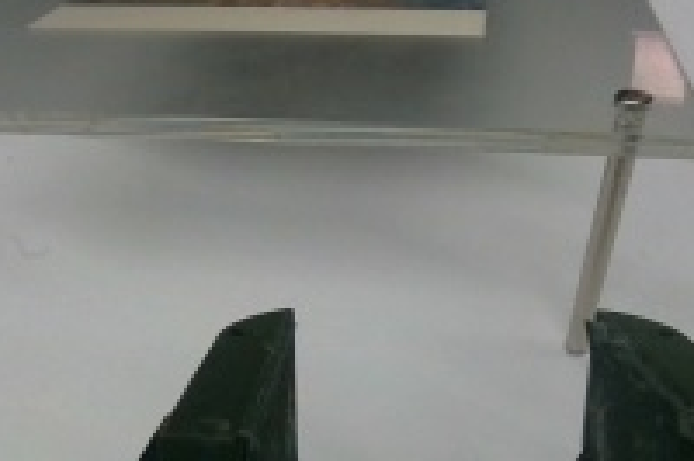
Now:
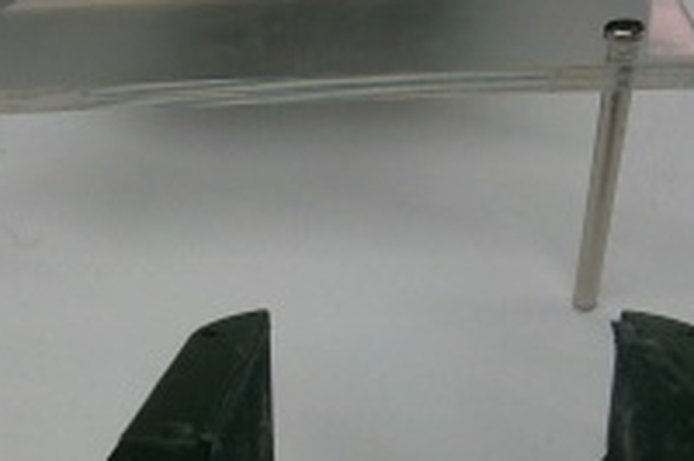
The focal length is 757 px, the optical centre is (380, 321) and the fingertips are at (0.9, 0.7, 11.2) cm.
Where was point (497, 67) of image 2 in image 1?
[512, 127]
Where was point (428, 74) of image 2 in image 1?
[448, 132]
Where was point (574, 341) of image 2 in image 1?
[563, 381]
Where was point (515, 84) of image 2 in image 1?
[527, 145]
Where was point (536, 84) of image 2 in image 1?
[547, 146]
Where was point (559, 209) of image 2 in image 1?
[555, 257]
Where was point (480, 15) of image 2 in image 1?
[494, 72]
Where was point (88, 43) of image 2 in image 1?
[116, 73]
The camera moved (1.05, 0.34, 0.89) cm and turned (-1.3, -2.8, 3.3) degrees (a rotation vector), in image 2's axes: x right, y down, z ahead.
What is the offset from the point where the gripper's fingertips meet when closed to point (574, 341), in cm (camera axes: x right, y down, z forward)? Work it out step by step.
Same point in image 1: (563, 381)
Lens distortion: small
With the camera's turn undone = (563, 381) rotated by (1.3, 2.8, -3.3) degrees = (605, 353)
Disparity in x = 605 − 574 = 31 px
Pixels from centre = 605 − 380 = 225 px
Depth = (focal length × move right − pixels from centre × move ahead) / disparity = (757 × 1.05 − 225 × 0.89) / 31 = (794.85 − 200.25) / 31 = 594.6 / 31 = 19.2 cm
Right of the camera = (x − centre x) × depth / focal length = (574 − 380) × 19.2 / 757 = 4.9 cm
Down from the camera = (y − centre y) × depth / focal length = (341 − 321) × 19.2 / 757 = 0.5 cm
Offset = (right, down, depth) − fingertips = (4.9, 0.5, 19.2) − (0.9, 0.7, 11.2) = (4.0, -0.2, 8.0) cm
Would closing now pinch that exact spot? no
